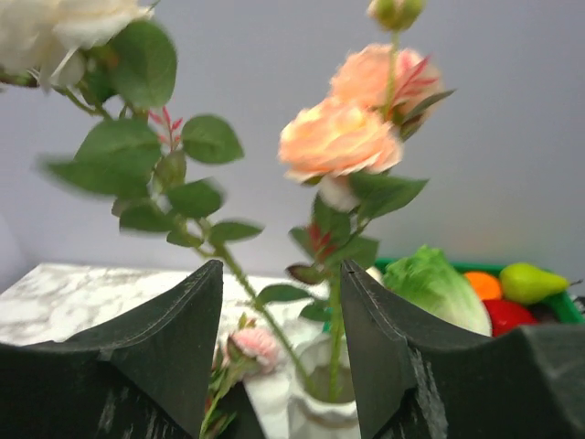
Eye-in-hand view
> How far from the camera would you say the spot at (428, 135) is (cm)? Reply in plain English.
From the viewpoint of this photo, the spot at (428, 135) is 55.2 cm away.
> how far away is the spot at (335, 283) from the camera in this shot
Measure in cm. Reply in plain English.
The distance from the camera to the spot at (335, 283) is 25.8 cm.
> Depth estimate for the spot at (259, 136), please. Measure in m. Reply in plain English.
Along the camera's viewing axis, the spot at (259, 136) is 0.598 m out.
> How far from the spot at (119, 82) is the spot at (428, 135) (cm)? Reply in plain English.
Measured in 3D, the distance from the spot at (428, 135) to the spot at (119, 82) is 48.4 cm.
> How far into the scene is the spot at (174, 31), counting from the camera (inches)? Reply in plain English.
The range from the camera to the spot at (174, 31) is 20.9 in.
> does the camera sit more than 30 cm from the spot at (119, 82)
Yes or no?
No.
